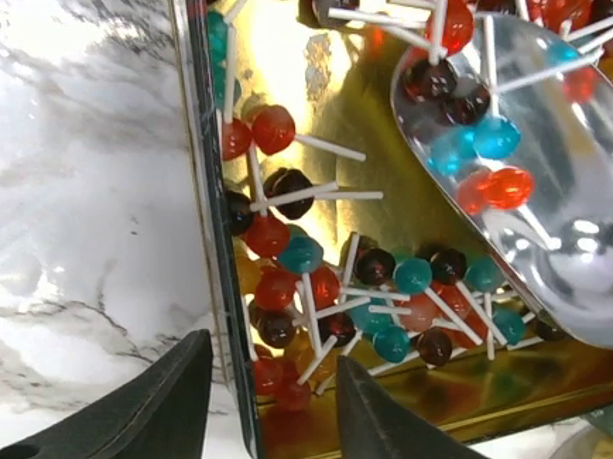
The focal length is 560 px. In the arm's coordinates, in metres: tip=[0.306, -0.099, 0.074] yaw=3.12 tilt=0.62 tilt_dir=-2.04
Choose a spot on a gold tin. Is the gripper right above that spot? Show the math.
Gold tin: at (328, 75)
Going straight down, the gripper lands at: (264, 361)
Error right in the picture ~ 0.034 m
Error up in the picture ~ 0.077 m
Picture right, in the arm's axes = (cos(yaw), sin(yaw)) = (cos(3.12), sin(3.12)) = (-1.000, 0.022)
Picture up, in the arm's axes = (-sin(yaw), cos(yaw)) = (-0.022, -1.000)
Move = error right * picture right + error up * picture up = 0.034 * (-1.000, 0.022) + 0.077 * (-0.022, -1.000) = (-0.036, -0.076) m
Goal = tip + move = (0.306, -0.099) + (-0.036, -0.076) = (0.270, -0.175) m
Length of the move = sqrt((-0.036)**2 + (-0.076)**2) = 0.084 m
Lined up (within 0.02 m)? 0.084 >= 0.02, so no
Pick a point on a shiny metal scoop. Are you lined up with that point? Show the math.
Shiny metal scoop: at (608, 247)
Going straight down, the gripper lands at: (264, 361)
Error right in the picture ~ 0.102 m
Error up in the picture ~ 0.028 m
Picture right, in the arm's axes = (cos(yaw), sin(yaw)) = (cos(3.12), sin(3.12)) = (-1.000, 0.022)
Picture up, in the arm's axes = (-sin(yaw), cos(yaw)) = (-0.022, -1.000)
Move = error right * picture right + error up * picture up = 0.102 * (-1.000, 0.022) + 0.028 * (-0.022, -1.000) = (-0.103, -0.026) m
Goal = tip + move = (0.306, -0.099) + (-0.103, -0.026) = (0.203, -0.125) m
Length of the move = sqrt((-0.103)**2 + (-0.026)**2) = 0.106 m
Lined up (within 0.02 m)? 0.106 >= 0.02, so no
